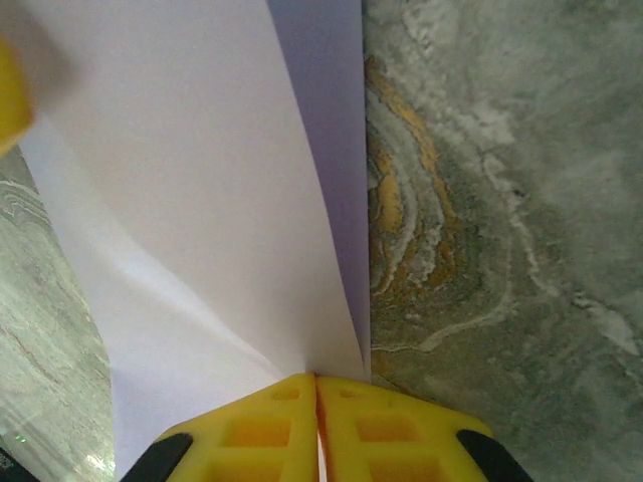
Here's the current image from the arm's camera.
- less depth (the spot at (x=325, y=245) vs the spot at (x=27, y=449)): The spot at (x=325, y=245)
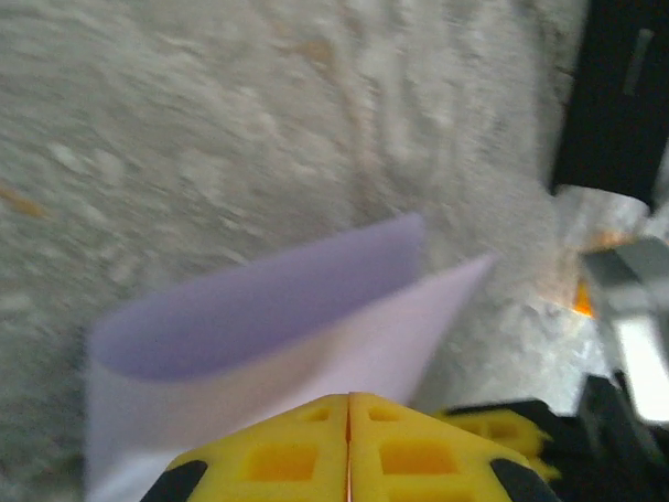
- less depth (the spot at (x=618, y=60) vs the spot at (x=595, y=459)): The spot at (x=595, y=459)
